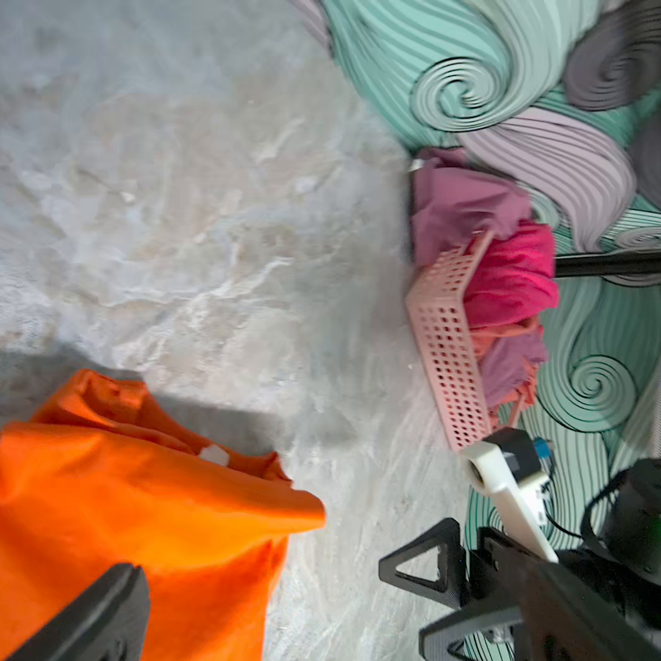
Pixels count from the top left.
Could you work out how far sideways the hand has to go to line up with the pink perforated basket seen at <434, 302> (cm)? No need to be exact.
right 12
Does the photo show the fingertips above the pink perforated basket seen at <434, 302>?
Nope
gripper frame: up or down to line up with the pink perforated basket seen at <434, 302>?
down
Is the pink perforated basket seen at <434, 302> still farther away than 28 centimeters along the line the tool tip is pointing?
Yep
